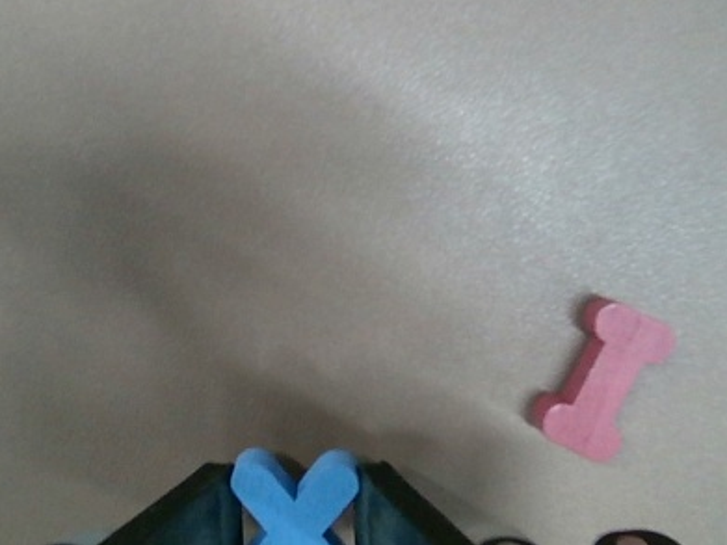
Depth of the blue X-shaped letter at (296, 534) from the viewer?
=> About 14.1 cm
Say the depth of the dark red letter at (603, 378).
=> About 15.1 cm
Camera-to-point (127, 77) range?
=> About 14.4 cm
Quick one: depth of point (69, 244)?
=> About 14.9 cm
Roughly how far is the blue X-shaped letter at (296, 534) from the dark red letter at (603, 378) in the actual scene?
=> About 6.9 cm
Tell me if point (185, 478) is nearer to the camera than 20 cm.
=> Yes
